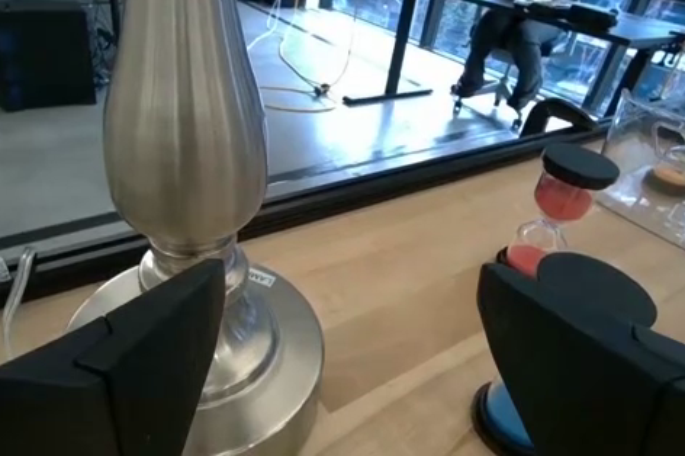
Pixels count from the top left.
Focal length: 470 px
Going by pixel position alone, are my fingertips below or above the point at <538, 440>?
above
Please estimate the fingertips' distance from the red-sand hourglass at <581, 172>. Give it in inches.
9.5
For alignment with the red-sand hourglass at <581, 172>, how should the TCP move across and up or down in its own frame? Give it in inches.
right 6.2, down 1.1
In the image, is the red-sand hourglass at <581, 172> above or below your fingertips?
above
